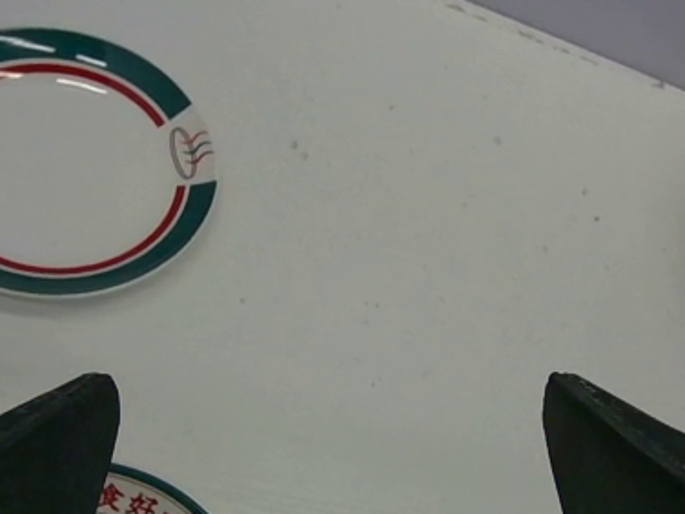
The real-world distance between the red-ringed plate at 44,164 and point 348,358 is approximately 22.8 centimetres.
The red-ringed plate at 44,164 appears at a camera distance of 45.4 centimetres.
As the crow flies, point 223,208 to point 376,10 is 25.9 centimetres.
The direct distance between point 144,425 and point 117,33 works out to 29.3 centimetres.
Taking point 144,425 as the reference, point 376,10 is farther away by 23.6 centimetres.
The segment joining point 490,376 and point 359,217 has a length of 14.7 centimetres.
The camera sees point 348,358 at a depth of 46.0 centimetres.
